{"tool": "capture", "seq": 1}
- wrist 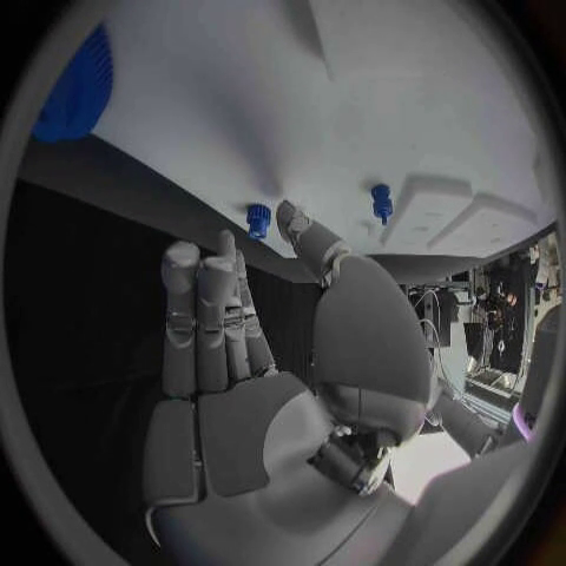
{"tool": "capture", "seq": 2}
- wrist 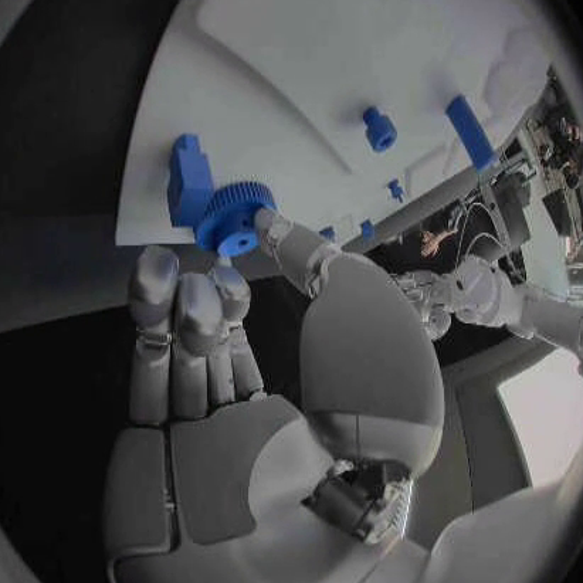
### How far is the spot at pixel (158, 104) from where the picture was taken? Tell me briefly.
The depth of the spot at pixel (158, 104) is 42 mm.

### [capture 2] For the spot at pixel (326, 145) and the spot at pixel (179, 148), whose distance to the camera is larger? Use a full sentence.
Of the two, the spot at pixel (326, 145) and the spot at pixel (179, 148), the farther is the spot at pixel (326, 145).

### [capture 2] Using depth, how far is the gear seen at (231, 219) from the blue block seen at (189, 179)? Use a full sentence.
In the real scene, the gear seen at (231, 219) and the blue block seen at (189, 179) are separated by 56 mm, point to point.

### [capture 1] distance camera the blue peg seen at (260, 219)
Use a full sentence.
Relative to the camera, the blue peg seen at (260, 219) sits at a depth of 133 mm.

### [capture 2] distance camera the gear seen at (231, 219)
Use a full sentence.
The depth at the gear seen at (231, 219) is 112 mm.

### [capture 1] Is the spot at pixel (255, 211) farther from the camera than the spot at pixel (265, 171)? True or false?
True.

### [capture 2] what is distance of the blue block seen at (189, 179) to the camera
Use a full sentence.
The z-distance from the camera to the blue block seen at (189, 179) is 56 mm.

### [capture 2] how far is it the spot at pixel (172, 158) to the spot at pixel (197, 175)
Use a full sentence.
Measured in 3D, the distance from the spot at pixel (172, 158) to the spot at pixel (197, 175) is 20 mm.

